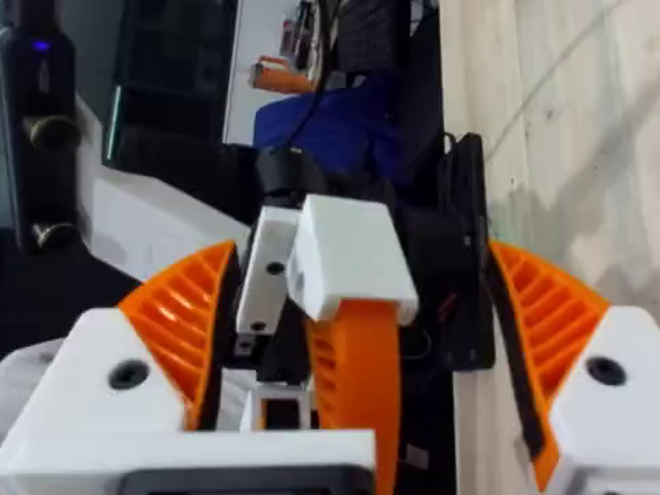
Is the distance from the camera to pixel column 601, row 91 smaller than the distance from the camera to pixel column 283, row 180? Yes or no?
No
Distance, pixel column 43, row 329 to pixel column 481, row 432? Round it.
1.53 meters
What is the distance between the camera and pixel column 481, row 432? Round it.
0.37 meters
If you measured from the camera, would pixel column 43, row 329 or pixel column 190, row 443 be closer?
Pixel column 190, row 443
What's the camera depth reading for pixel column 458, row 65? Round it.
0.48 meters
What's the distance between pixel column 458, row 65 and pixel column 283, row 180? Round it.
0.32 meters
What's the range from the camera to pixel column 605, row 414? Round it.
0.10 meters
